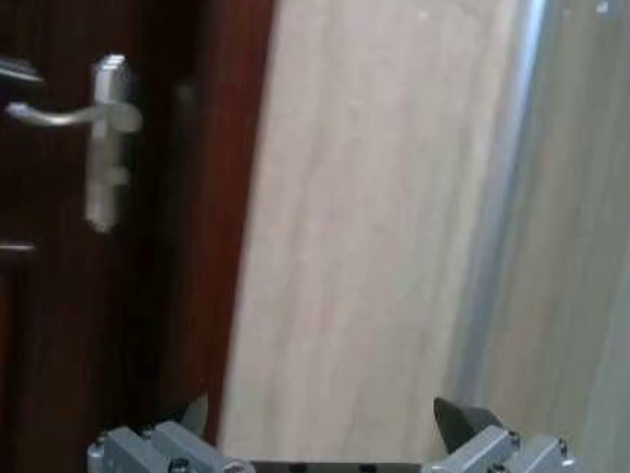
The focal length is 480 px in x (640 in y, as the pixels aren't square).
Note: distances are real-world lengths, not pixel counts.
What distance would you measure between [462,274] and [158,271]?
0.575 m

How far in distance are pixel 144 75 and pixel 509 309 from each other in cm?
81.6

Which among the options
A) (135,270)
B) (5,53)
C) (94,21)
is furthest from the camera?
(135,270)

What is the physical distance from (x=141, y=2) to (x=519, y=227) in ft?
2.584

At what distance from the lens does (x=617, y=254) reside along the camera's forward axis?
1.441m

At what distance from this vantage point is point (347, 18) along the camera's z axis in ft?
2.013

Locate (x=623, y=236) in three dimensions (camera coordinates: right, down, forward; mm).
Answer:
(918, 1, 1442)

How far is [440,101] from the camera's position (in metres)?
0.768

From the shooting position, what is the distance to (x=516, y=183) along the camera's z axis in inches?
35.32

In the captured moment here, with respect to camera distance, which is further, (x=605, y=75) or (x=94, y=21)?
(x=605, y=75)

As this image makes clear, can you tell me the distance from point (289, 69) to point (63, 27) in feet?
0.807

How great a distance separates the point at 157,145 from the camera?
1.821 ft

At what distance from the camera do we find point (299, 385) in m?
0.672

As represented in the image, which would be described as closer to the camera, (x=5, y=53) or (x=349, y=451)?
(x=5, y=53)

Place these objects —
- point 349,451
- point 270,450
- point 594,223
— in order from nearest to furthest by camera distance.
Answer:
point 270,450, point 349,451, point 594,223

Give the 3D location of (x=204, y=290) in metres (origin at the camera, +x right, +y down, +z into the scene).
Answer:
(-0.122, 0.045, 0.518)

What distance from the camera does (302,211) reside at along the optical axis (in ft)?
2.031

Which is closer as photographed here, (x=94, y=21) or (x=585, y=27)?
(x=94, y=21)

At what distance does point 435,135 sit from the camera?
774 mm

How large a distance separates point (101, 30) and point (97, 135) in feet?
0.283

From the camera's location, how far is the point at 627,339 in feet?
4.764

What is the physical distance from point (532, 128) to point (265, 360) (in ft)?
2.017

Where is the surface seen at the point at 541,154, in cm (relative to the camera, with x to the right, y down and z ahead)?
(45.0, -12.3, 96.3)
